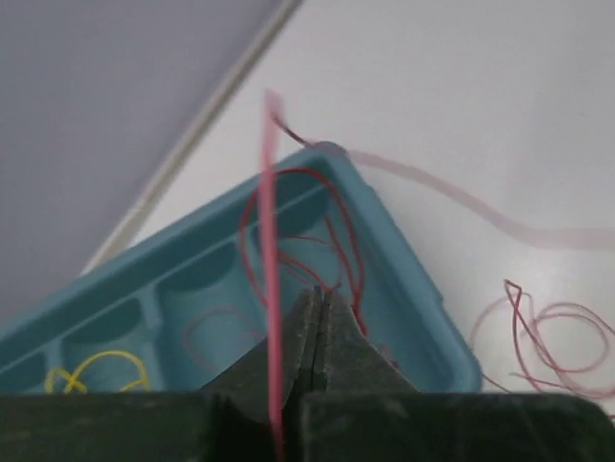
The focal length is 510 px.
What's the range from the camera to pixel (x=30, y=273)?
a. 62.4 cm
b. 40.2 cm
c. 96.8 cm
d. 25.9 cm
a
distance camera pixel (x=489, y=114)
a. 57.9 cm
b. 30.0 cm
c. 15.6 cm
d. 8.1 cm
a
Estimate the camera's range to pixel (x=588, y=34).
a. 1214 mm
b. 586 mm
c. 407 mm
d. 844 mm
b
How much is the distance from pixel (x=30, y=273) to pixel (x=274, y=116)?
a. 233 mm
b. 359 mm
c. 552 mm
b
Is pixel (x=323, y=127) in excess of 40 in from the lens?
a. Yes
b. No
b
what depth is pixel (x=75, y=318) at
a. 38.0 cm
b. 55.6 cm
b
